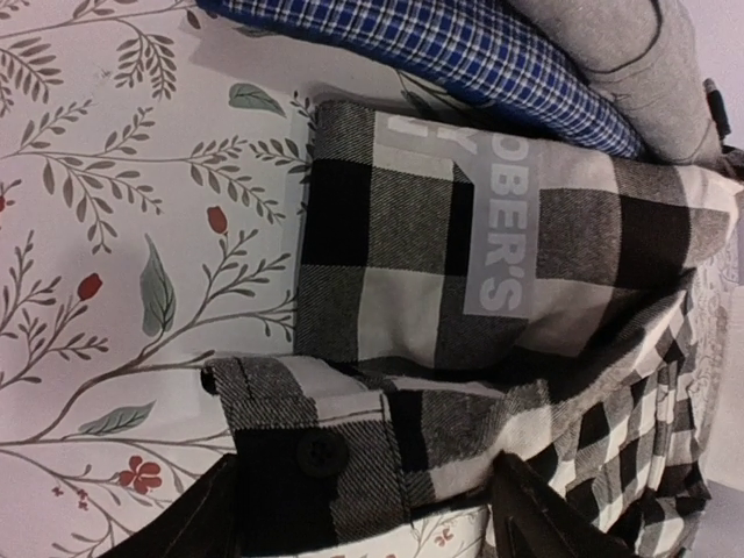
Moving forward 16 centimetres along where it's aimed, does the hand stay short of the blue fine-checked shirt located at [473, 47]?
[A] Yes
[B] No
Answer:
B
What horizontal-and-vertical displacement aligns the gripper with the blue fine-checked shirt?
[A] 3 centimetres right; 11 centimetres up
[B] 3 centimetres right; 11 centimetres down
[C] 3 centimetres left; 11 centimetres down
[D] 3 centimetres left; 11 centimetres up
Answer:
A
